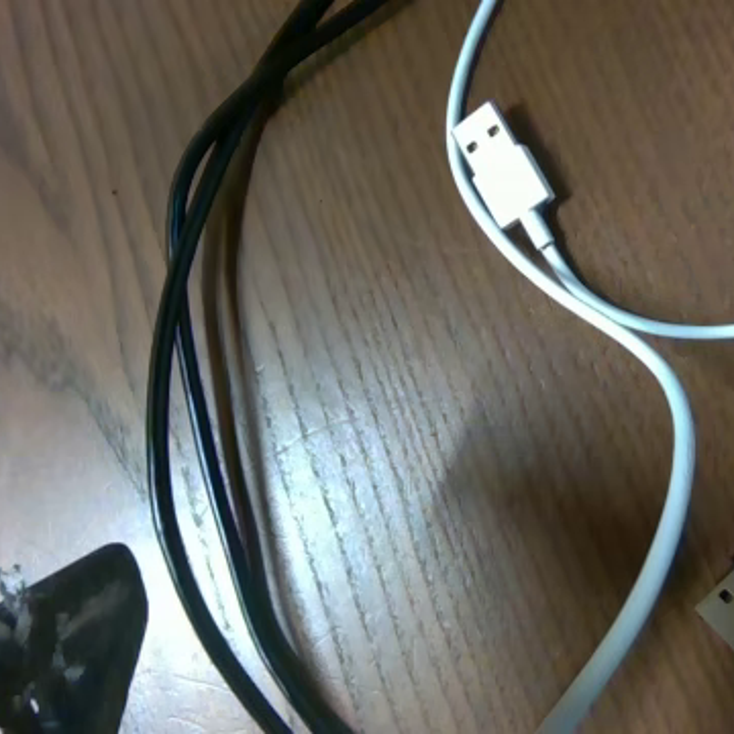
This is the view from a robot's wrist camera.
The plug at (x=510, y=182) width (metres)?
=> 0.014 metres
